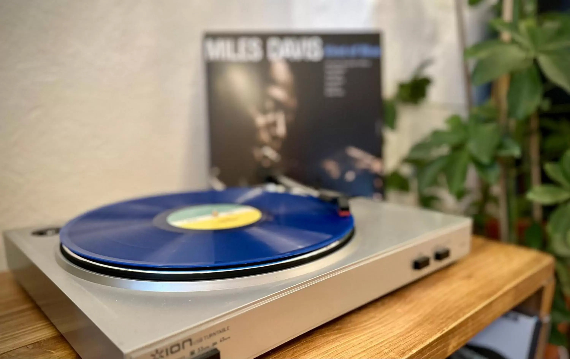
(1) Checking: how far is the blue vinyl record from my camera right now? Answer in cm. Answer in JSON.
Solution: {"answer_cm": 59.1}
(2) Does the point at (359, 124) lie beyond 50 cm of the camera? Answer in JSON.
Solution: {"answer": true}
(3) Give me the depth of the record album cover at (295, 108). Answer in cm. Answer in JSON.
Solution: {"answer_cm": 88.1}
(4) How far into the scene is the record label, counting from the camera? Answer in cm. Answer in JSON.
Solution: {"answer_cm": 63.2}
(5) How long would a straight line from the point at (35, 91) to the record album cover at (295, 108) be? Answer in cm. Answer in JSON.
Solution: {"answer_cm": 38.3}
